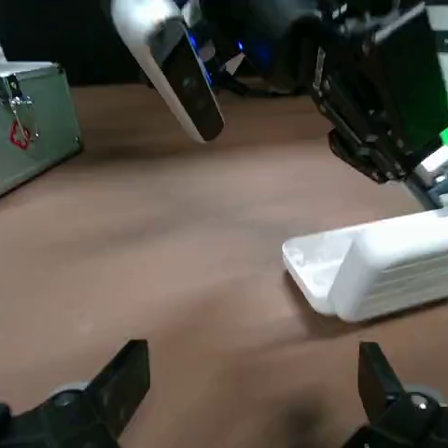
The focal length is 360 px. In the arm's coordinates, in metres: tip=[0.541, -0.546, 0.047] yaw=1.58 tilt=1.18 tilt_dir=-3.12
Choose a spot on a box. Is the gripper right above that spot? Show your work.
Box: at (27, 131)
Where the gripper would land: (260, 410)
Offset right in the image: about -0.286 m
Offset up in the image: about 0.309 m
Image right, in the arm's axes = (cos(yaw), sin(yaw)) = (cos(1.58), sin(1.58)) = (-0.009, 1.000)
Image up, in the arm's axes = (-sin(yaw), cos(yaw)) = (-1.000, -0.009)
Move = offset right * image right + offset up * image up = -0.286 * (-0.009, 1.000) + 0.309 * (-1.000, -0.009) = (-0.306, -0.289) m
Target = tip + move = (0.541, -0.546) + (-0.306, -0.289) = (0.235, -0.835) m
Length of the move = sqrt((-0.306)^2 + (-0.289)^2) = 0.421 m
Lined up (within 0.02 m)? 0.421 >= 0.02, so no
